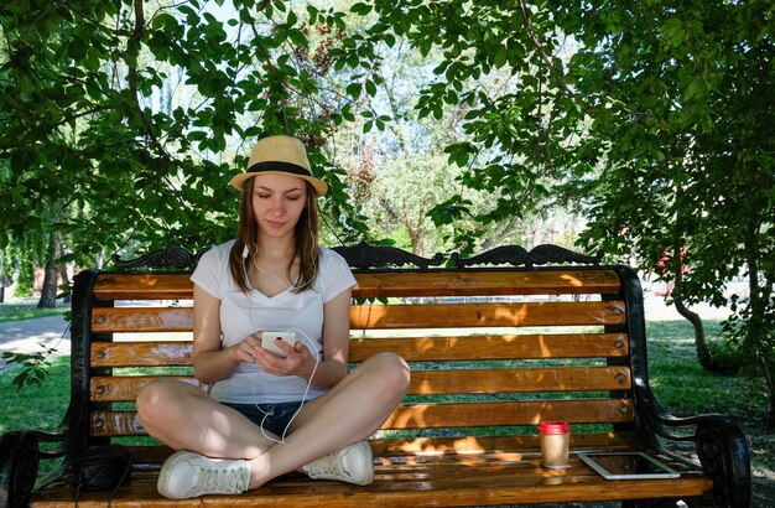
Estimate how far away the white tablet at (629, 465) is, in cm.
287.3
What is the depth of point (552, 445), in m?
2.820
